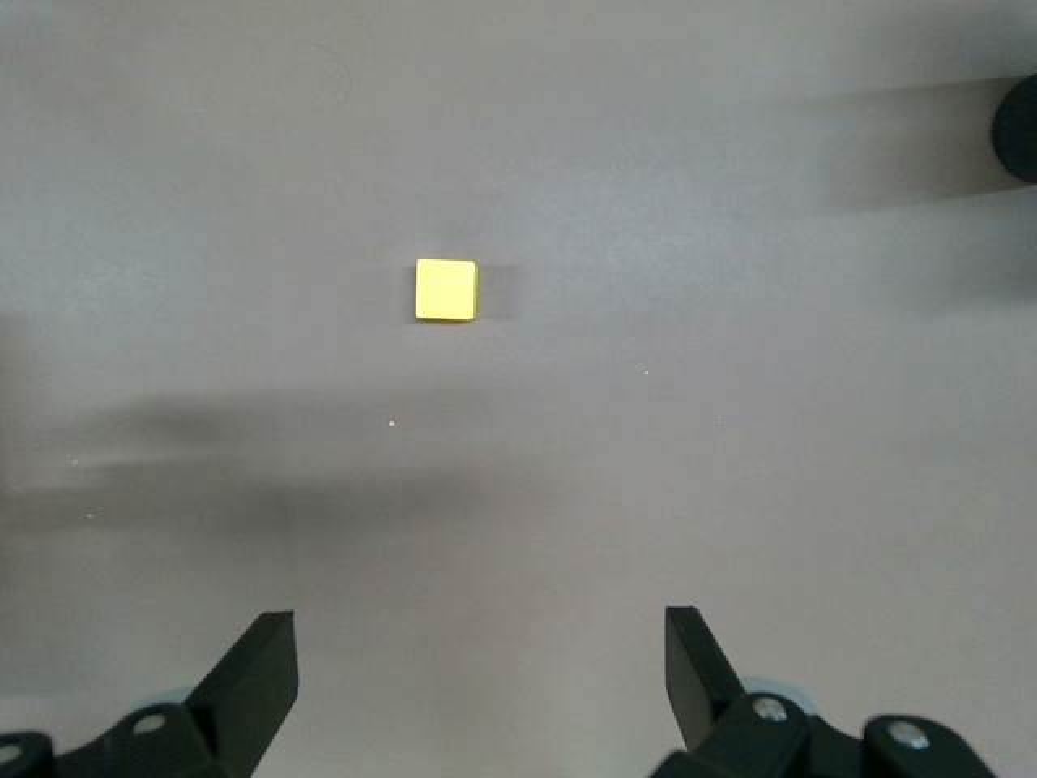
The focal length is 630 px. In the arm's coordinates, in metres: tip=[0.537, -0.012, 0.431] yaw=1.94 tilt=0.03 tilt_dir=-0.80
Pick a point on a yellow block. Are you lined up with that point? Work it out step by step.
Yellow block: at (448, 282)
Where the gripper would land: (519, 395)
Error right in the image: about -0.057 m
Error up in the image: about 0.104 m
Image right, in the arm's axes = (cos(yaw), sin(yaw)) = (cos(1.94), sin(1.94)) = (-0.361, 0.933)
Image up, in the arm's axes = (-sin(yaw), cos(yaw)) = (-0.933, -0.361)
Move = error right * image right + error up * image up = -0.057 * (-0.361, 0.933) + 0.104 * (-0.933, -0.361) = (-0.076, -0.091) m
Target = tip + move = (0.537, -0.012) + (-0.076, -0.091) = (0.461, -0.103) m
Distance to move = sqrt((-0.076)^2 + (-0.091)^2) = 0.119 m
Lined up (within 0.02 m)? 0.119 >= 0.02, so no
